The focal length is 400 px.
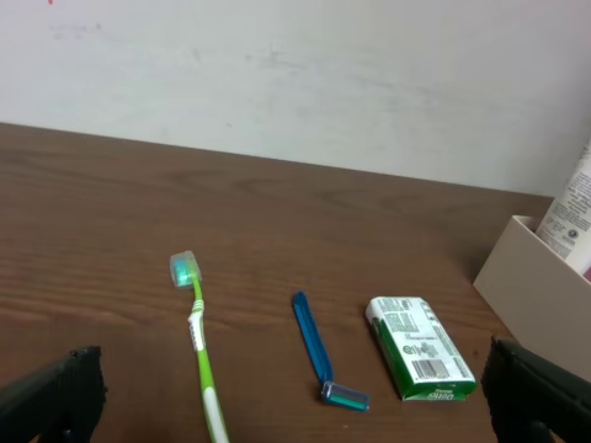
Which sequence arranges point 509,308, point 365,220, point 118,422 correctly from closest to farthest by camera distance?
1. point 118,422
2. point 509,308
3. point 365,220

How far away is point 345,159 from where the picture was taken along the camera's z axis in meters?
0.639

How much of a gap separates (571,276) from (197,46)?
482 mm

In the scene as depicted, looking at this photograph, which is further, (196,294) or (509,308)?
(509,308)

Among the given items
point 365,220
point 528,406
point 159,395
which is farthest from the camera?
point 365,220

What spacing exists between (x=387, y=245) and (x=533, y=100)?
14.59 inches

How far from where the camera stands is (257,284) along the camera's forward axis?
1.209 ft

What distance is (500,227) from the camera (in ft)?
1.934

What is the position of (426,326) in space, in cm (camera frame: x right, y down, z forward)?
(10.7, 8.6, 32.8)

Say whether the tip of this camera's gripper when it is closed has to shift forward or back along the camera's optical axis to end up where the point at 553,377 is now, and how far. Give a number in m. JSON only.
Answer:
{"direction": "back", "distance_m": 0.018}

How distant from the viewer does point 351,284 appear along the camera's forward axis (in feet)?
1.307

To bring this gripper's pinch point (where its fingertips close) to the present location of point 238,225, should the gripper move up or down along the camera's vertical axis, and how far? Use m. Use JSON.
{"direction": "up", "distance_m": 0.029}

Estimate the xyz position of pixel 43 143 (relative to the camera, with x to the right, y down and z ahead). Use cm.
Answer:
(-32.8, -10.2, 50.9)

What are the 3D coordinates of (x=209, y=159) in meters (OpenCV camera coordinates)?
(-0.123, -0.089, 0.571)

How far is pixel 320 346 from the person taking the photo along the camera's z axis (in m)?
0.313

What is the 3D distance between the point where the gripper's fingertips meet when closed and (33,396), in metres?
0.051

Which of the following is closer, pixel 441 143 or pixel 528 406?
pixel 528 406

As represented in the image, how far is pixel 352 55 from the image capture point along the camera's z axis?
549 millimetres

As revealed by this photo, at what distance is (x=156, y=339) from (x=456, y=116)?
1.778ft

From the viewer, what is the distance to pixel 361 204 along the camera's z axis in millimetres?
552

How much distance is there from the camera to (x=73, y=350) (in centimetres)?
27.0

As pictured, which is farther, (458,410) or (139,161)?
(139,161)

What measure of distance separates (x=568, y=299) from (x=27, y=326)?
411 millimetres

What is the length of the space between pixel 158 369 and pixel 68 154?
353mm

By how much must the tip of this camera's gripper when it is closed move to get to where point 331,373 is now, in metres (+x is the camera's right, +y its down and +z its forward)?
(0.030, 0.077, 0.198)

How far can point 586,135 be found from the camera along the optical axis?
2.222ft

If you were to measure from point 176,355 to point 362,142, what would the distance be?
447 millimetres
